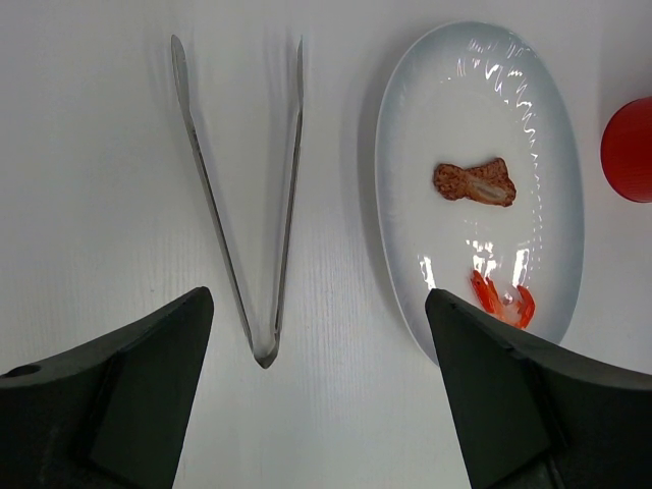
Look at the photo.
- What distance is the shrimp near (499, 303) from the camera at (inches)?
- About 14.7 inches from the camera.
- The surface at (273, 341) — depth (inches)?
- Close to 13.9 inches.
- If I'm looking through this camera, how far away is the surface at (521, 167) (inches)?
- It's about 14.7 inches away.
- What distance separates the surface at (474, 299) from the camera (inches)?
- The depth is 14.7 inches.
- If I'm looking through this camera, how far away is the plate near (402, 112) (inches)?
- I'd say 13.5 inches.
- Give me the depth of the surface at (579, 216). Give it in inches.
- Approximately 14.4 inches.
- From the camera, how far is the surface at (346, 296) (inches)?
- The depth is 14.2 inches.
